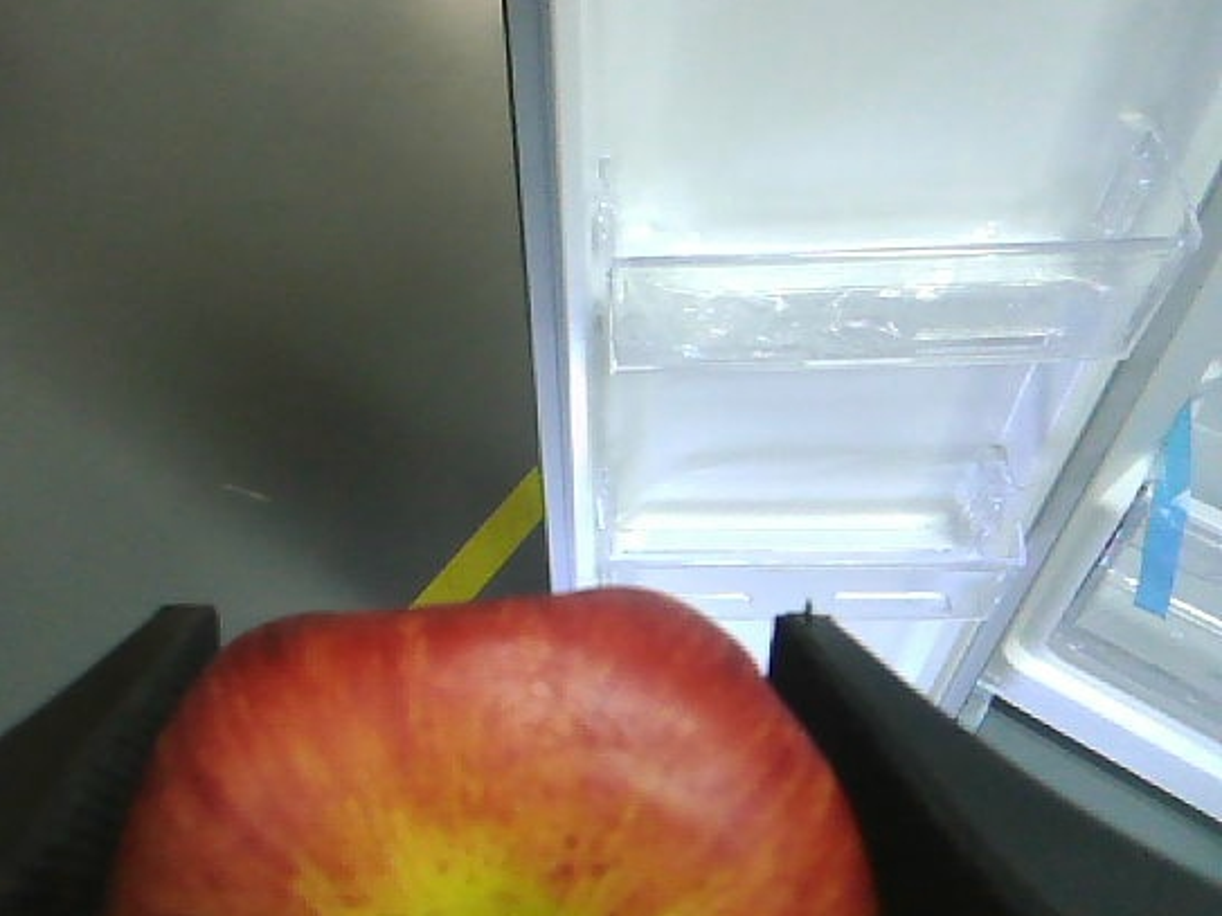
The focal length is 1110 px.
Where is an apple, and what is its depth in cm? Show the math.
Pixel: (514, 791)
Edge pixels: (142, 788), (840, 788)
Size in the image = 840 − 142 = 698 px
Real size ≈ 5.7 cm
Depth = focal length × real size / size in the image = 1110 × 5.7 / 698 = 9.1 cm
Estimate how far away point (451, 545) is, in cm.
134.4
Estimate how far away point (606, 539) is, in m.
0.81
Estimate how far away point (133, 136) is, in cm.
195.2
